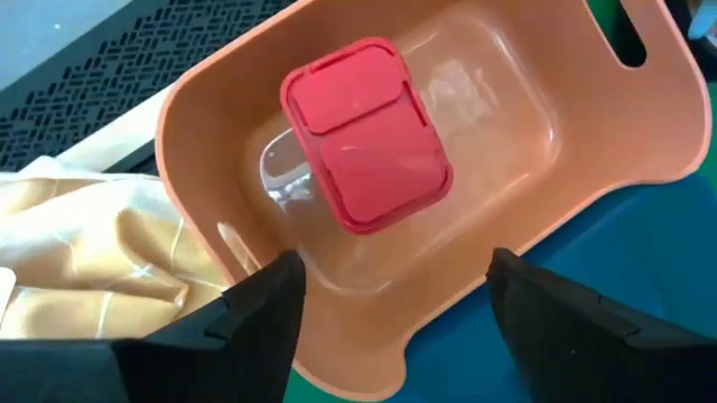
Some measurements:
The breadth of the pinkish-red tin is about 0.044m.
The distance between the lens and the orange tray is 0.135m.
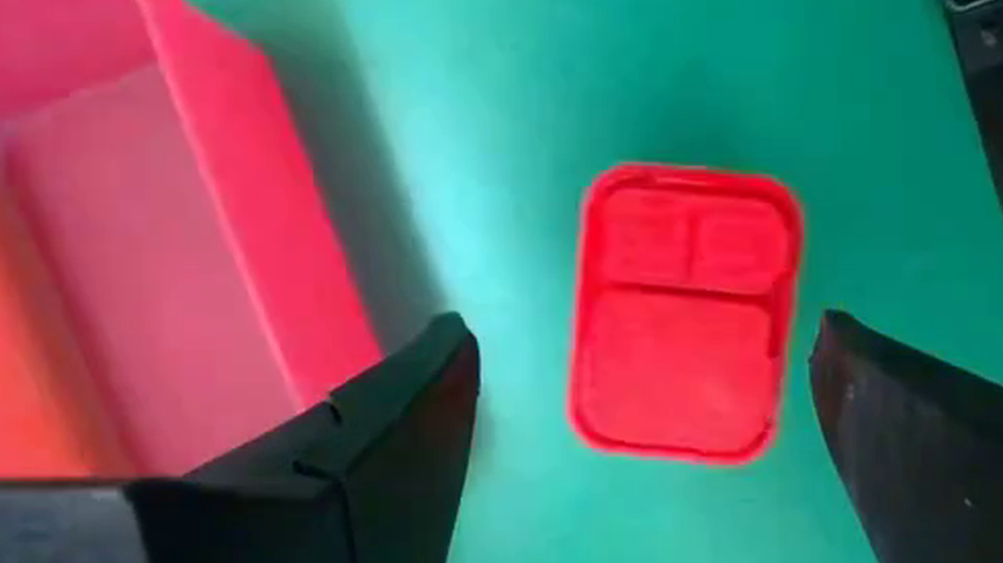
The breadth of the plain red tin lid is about 0.048m.
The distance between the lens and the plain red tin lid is 0.145m.
